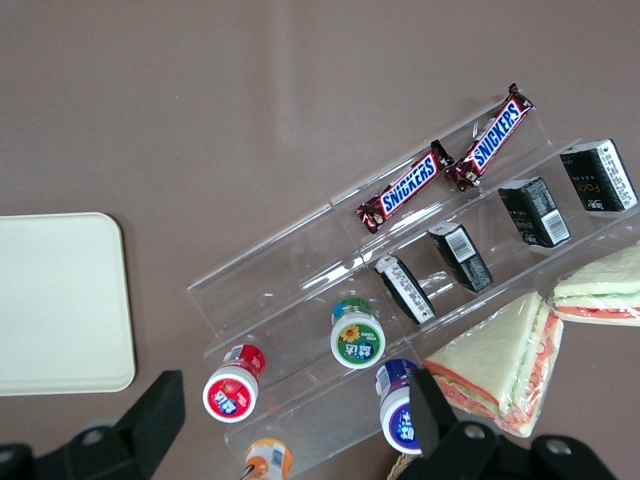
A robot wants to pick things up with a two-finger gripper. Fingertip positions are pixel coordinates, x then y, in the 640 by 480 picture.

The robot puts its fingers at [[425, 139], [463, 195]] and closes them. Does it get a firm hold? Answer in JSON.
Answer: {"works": true}

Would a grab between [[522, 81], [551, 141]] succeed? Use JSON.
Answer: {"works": false, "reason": "slips"}

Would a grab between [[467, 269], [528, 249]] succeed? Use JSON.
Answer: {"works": false, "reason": "finger_hits_object"}

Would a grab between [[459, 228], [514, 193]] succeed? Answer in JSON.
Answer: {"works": false, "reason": "finger_hits_object"}

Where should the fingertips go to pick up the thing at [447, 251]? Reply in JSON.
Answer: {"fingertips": [[437, 266], [476, 242]]}

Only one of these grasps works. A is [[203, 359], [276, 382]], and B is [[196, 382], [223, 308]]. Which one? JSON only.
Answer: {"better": "A", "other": "slips"}

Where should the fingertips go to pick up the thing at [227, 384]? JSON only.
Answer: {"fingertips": [[204, 369], [267, 400]]}

